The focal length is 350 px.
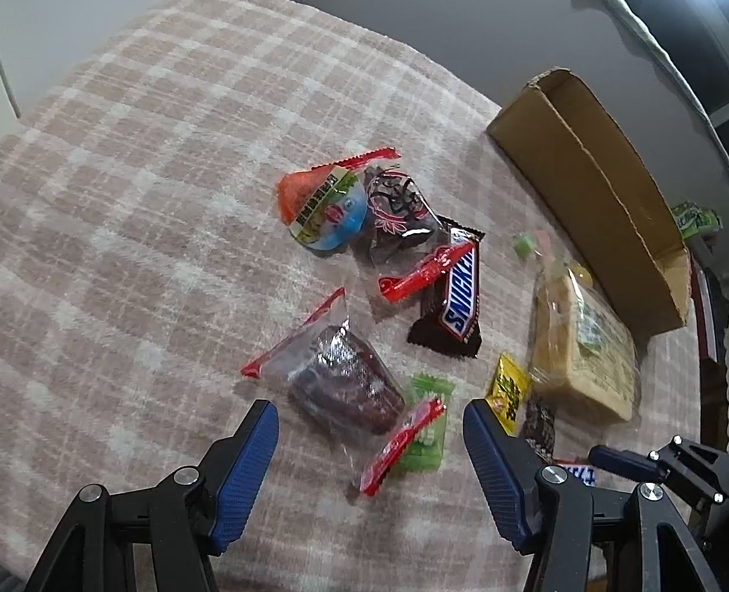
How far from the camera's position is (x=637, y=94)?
0.495 meters

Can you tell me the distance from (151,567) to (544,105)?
0.361m

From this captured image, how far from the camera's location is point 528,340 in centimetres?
21.5

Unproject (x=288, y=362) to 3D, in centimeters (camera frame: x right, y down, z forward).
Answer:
(-3.1, 2.6, 13.9)

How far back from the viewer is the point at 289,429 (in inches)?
5.56

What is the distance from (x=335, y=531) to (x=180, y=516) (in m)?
0.099

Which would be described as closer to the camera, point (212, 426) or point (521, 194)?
point (212, 426)

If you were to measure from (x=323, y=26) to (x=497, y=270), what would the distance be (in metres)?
0.245

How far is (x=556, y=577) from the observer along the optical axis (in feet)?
0.125

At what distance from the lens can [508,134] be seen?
9.91 inches

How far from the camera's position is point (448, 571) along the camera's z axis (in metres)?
0.144

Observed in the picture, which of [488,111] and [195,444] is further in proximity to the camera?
[488,111]

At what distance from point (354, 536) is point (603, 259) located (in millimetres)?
280

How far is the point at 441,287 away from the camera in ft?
0.577

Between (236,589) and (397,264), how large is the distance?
17.2 centimetres

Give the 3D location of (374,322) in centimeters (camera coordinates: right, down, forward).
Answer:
(0.5, 1.3, 17.2)

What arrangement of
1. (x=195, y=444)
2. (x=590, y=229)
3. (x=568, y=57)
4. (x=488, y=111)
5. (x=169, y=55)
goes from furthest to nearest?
1. (x=568, y=57)
2. (x=488, y=111)
3. (x=590, y=229)
4. (x=169, y=55)
5. (x=195, y=444)

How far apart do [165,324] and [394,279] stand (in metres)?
0.107

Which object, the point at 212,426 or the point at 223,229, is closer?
the point at 212,426

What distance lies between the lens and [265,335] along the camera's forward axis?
0.493 feet

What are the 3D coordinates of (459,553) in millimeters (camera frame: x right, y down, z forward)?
(51, 139, 150)

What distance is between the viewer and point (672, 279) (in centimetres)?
28.4

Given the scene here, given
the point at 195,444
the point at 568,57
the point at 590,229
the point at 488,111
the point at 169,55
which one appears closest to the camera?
the point at 195,444
